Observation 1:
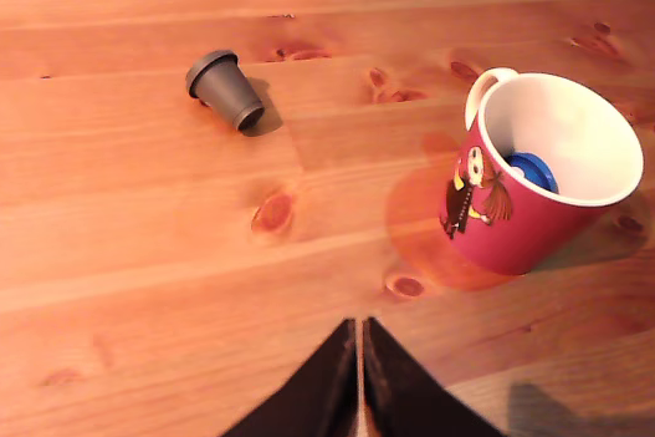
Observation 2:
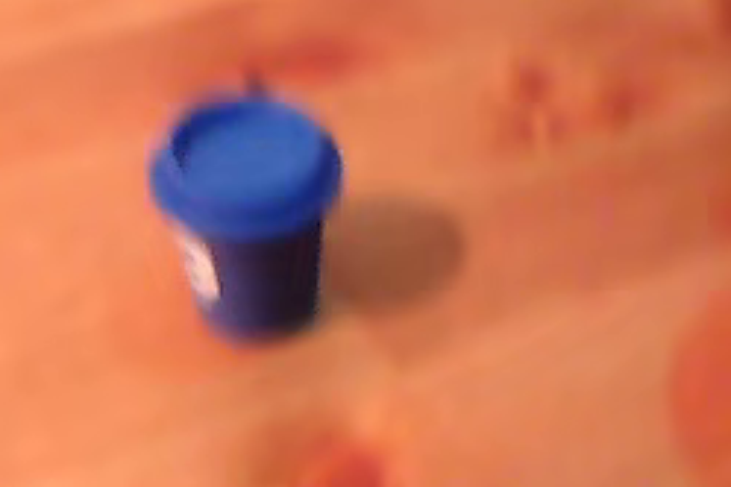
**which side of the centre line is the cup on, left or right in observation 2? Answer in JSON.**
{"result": "left"}

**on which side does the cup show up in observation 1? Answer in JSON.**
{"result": "right"}

